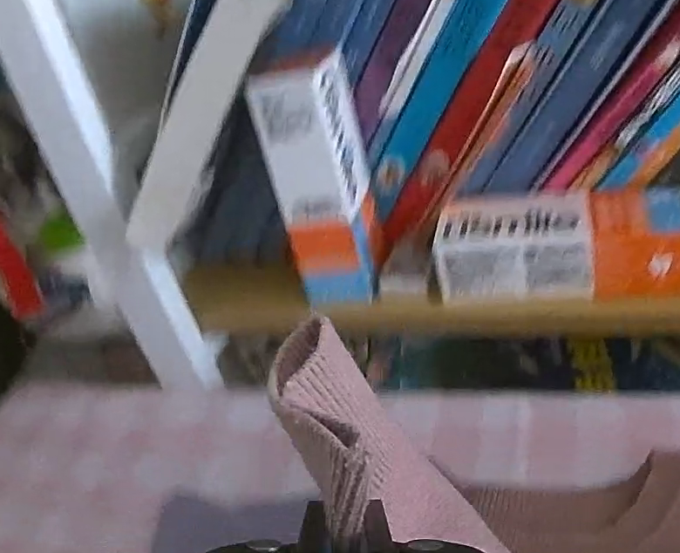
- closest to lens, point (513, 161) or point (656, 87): point (656, 87)
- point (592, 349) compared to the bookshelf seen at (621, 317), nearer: bookshelf seen at (621, 317)
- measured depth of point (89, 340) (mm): 539
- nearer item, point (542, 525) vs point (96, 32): point (542, 525)
